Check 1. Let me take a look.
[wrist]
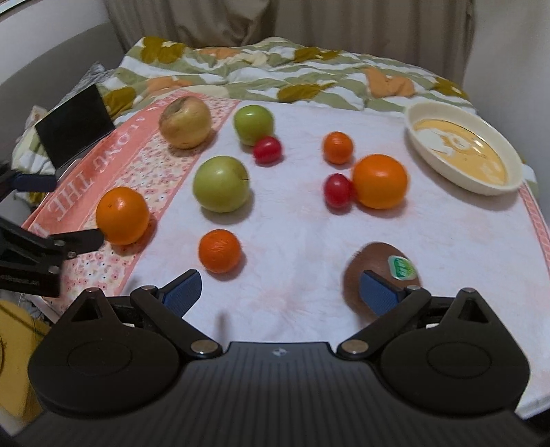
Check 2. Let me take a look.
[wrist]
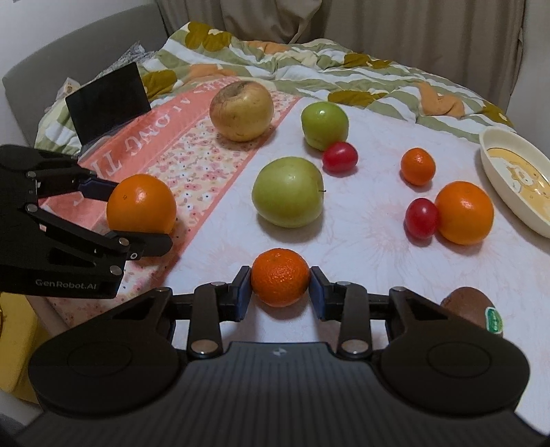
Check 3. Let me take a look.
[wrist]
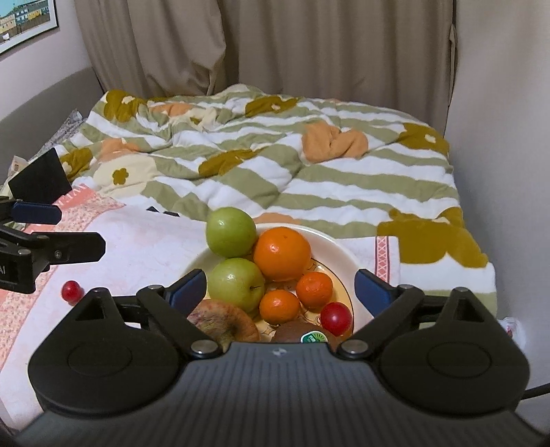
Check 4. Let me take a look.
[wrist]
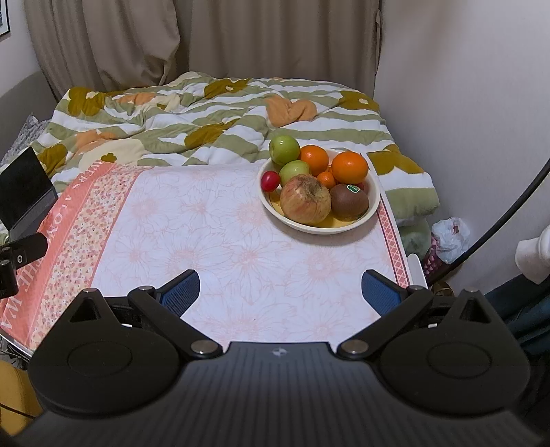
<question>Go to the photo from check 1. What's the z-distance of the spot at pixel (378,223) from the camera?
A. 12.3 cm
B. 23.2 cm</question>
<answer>B</answer>
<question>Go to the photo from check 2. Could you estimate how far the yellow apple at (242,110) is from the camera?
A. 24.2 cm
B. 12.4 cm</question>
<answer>A</answer>
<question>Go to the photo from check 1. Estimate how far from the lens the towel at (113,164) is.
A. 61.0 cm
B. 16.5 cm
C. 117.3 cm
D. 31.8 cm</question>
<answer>D</answer>
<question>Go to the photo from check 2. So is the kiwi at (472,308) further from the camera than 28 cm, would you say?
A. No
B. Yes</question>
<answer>A</answer>
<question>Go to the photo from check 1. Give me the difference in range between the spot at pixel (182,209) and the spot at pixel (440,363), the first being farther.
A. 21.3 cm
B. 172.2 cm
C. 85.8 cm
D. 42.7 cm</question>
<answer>A</answer>
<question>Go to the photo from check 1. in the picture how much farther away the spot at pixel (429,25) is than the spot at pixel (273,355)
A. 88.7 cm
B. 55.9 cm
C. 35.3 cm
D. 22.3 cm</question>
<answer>A</answer>
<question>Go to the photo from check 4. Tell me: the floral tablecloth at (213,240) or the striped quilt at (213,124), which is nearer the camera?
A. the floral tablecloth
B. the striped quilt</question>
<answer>A</answer>
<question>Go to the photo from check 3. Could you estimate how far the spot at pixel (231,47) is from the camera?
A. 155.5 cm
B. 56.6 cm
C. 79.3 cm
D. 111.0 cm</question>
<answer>D</answer>
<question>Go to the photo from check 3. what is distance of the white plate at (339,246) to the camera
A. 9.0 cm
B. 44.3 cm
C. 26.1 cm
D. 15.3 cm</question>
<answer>C</answer>
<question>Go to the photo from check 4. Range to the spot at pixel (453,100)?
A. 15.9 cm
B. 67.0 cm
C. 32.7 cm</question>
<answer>B</answer>
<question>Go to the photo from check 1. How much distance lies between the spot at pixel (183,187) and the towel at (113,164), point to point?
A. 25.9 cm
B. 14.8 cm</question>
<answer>B</answer>
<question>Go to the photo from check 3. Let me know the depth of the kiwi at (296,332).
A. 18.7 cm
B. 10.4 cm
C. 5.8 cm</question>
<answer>A</answer>
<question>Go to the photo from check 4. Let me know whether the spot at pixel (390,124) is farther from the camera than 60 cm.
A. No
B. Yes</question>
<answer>B</answer>
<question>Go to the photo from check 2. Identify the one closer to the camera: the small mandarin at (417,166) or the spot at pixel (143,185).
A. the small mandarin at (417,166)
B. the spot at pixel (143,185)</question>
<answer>B</answer>
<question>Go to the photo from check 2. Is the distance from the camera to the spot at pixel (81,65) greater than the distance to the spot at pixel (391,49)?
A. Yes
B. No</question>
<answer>B</answer>
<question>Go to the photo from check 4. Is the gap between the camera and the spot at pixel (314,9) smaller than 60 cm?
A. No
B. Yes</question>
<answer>A</answer>
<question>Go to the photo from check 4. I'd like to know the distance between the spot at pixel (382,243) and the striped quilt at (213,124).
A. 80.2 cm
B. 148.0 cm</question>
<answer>A</answer>
